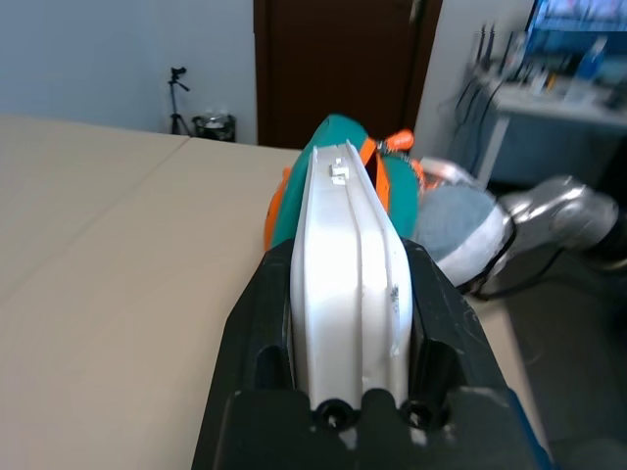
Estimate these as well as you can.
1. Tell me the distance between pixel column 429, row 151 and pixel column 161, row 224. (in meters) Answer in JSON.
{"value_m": 1.959}
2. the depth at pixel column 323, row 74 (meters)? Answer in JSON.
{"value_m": 2.104}
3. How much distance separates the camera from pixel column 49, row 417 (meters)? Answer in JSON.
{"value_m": 0.319}
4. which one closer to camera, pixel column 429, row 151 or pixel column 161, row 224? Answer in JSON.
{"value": "pixel column 161, row 224"}
